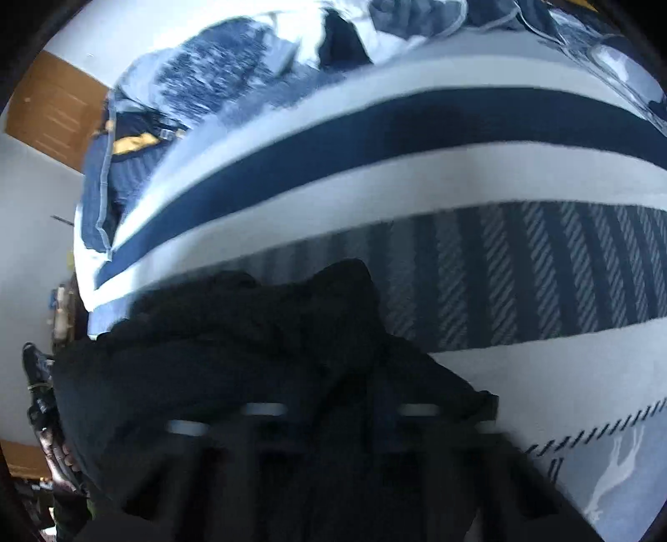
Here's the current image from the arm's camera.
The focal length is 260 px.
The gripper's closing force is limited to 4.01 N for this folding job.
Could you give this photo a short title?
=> Dark garment on a bed
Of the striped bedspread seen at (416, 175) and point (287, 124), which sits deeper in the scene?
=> point (287, 124)
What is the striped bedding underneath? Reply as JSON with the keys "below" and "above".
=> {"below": "striped bedding", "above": "black cloth item"}
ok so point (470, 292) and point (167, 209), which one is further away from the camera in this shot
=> point (167, 209)
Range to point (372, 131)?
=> 210 millimetres
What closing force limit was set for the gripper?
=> The closing force limit is 4.01 N.
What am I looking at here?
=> A wide-angle view shows a crumpled black cloth item lying on blue, white and grey striped bedding, with the gripper's dark fingers blurred at the bottom.
